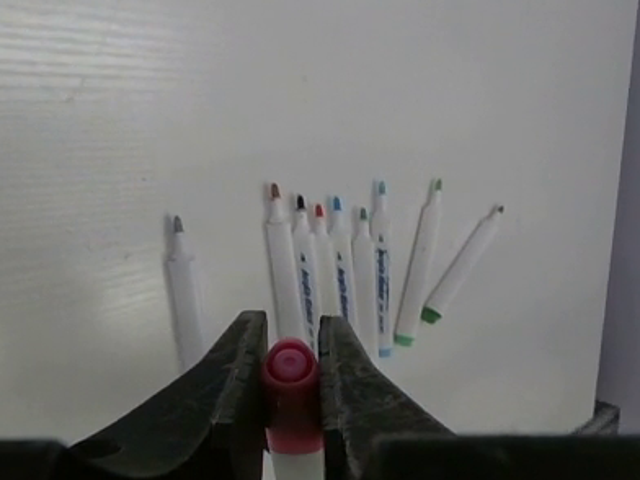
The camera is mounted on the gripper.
distance from camera to the pink-red cap located at (x=291, y=377)? Use meters.
0.123 m.
distance from camera to the point at (x=226, y=180)? Use meters.
0.311 m.
What's the 3D distance the point at (x=234, y=214) to the point at (x=299, y=430)? Use meters.
0.200 m.
What's the distance to the point at (x=405, y=328) from the camera position? Use meters.
0.424 m.
In this image, which is closer: the point at (x=79, y=301) or the point at (x=234, y=214)?
The point at (x=79, y=301).
